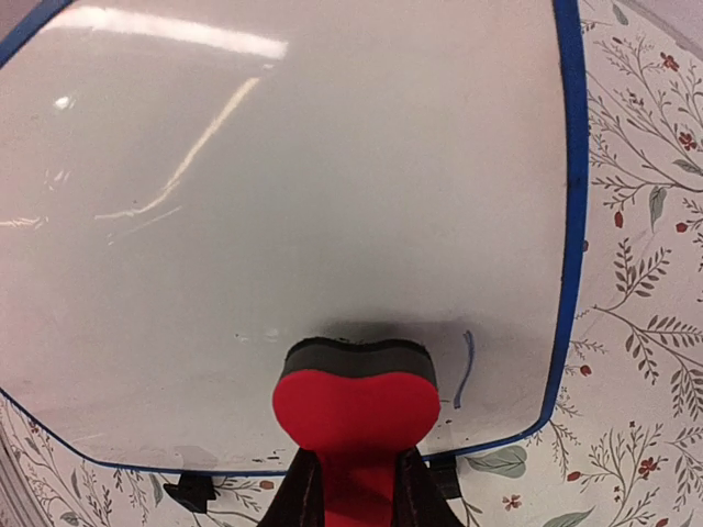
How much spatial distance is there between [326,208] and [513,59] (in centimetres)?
5.3

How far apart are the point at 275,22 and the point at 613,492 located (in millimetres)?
259

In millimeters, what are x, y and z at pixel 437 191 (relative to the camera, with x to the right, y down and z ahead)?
(19, -16, 82)

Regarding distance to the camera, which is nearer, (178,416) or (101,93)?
(101,93)

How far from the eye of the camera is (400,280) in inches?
3.83

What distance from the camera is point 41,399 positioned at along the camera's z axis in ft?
0.483

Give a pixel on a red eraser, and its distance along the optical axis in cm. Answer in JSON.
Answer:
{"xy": [354, 401], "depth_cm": 7.7}

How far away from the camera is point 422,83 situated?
0.224ft

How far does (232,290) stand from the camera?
9.9cm

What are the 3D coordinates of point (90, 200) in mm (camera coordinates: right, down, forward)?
(-69, -16, 81)

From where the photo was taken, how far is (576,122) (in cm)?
6.9

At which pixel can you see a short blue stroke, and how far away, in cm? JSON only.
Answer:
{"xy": [470, 358], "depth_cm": 11.7}

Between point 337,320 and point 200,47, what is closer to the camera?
point 200,47

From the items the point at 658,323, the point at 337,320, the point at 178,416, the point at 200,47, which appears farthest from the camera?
the point at 658,323

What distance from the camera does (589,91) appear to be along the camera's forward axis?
201 millimetres

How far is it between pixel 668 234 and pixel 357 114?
0.218 m

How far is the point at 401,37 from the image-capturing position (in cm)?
6.3

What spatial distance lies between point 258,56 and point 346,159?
0.094 feet

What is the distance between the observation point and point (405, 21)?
61mm
